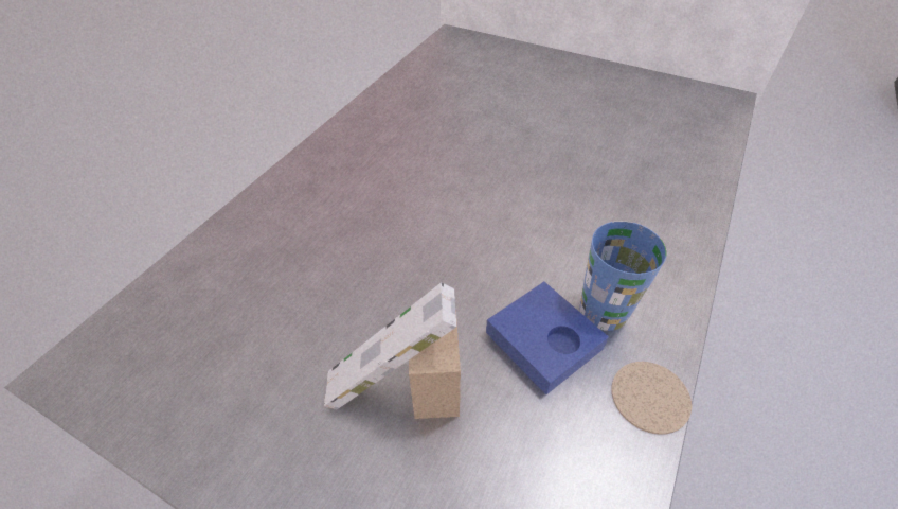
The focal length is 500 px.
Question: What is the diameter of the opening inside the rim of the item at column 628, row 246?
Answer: 0.09 metres

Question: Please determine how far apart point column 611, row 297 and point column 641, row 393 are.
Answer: 0.13 metres

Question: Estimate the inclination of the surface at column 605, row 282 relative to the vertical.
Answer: 4 degrees

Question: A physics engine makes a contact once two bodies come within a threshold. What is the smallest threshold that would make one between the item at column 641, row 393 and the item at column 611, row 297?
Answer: 0.06 metres

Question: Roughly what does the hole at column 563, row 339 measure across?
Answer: 0.04 metres

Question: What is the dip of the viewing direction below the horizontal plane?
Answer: 48 degrees

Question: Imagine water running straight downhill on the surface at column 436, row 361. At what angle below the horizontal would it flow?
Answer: 0 degrees

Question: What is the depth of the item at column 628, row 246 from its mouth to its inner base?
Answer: 0.14 metres

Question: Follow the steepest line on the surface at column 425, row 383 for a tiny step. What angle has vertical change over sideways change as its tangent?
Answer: 90 degrees

